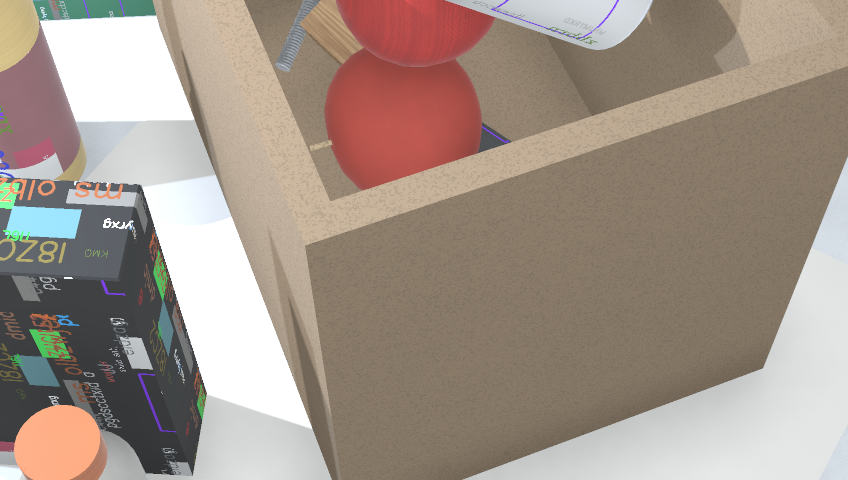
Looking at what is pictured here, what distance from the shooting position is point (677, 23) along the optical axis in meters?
0.586

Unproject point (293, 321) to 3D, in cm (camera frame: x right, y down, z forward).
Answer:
(-5.0, 3.1, 55.0)

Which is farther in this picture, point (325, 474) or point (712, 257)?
point (325, 474)

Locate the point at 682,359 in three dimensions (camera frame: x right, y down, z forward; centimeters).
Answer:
(10.9, 5.1, 60.5)

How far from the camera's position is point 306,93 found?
0.734 metres

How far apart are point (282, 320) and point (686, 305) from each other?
16.7cm

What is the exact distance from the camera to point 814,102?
0.471 meters

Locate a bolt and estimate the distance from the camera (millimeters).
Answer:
(294, 37), 690 millimeters

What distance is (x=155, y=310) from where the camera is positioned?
1.763 ft

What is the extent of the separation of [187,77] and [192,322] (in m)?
0.117

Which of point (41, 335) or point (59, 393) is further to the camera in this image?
point (59, 393)

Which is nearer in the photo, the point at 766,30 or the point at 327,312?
the point at 327,312

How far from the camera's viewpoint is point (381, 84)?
0.608 metres

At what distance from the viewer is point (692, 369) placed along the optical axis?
0.618 meters

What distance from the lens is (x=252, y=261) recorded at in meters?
0.658

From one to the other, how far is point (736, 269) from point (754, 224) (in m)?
0.031

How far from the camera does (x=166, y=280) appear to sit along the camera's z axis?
1.813 ft

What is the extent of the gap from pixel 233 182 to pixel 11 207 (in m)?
0.131
